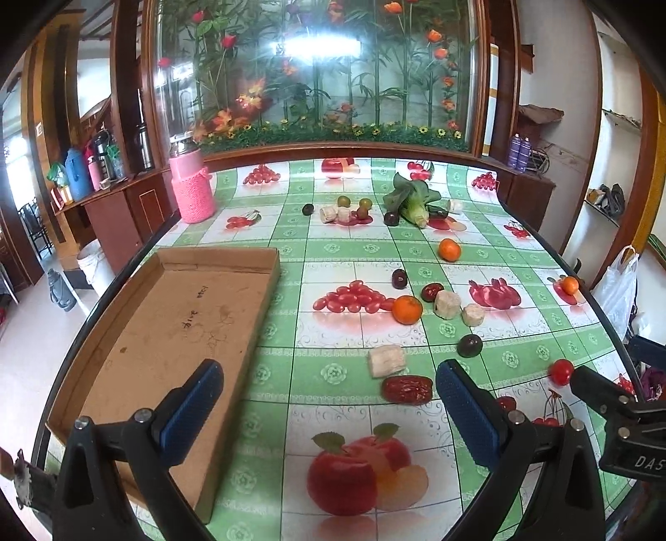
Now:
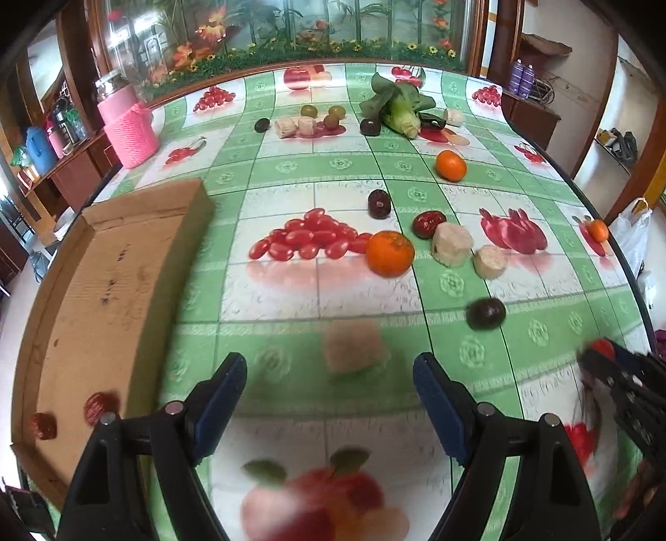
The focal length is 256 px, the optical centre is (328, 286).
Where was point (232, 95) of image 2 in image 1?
[277, 175]
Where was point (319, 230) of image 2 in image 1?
[360, 295]
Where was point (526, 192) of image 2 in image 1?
[508, 264]
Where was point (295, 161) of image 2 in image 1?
[338, 244]
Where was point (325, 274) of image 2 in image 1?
[366, 322]
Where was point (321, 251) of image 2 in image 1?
[363, 308]
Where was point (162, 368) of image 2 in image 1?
[248, 375]
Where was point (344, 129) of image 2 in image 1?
[371, 219]
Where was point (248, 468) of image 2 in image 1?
[317, 439]
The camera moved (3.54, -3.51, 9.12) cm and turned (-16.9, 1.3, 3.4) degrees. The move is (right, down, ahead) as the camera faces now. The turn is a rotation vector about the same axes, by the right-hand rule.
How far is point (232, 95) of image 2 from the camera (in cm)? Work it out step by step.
In image 1: (277, 175)
Lens distortion: too large to triangulate
Depth ≈ 37.1 cm
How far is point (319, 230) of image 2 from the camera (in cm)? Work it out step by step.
In image 1: (360, 295)
Lens distortion: small
Corrected for the turn = (360, 295) rotated by (16.9, -1.3, -3.4) degrees = (353, 216)
Shift in x = 353 − 319 = 34 px
Pixels from centre = 353 − 328 = 25 px
Depth = (focal length × move right − pixels from centre × move ahead) / shift = (256 × 3.54 − 25 × 9.12) / 34 = (906.24 − 228) / 34 = 678.24 / 34 = 19.9 cm
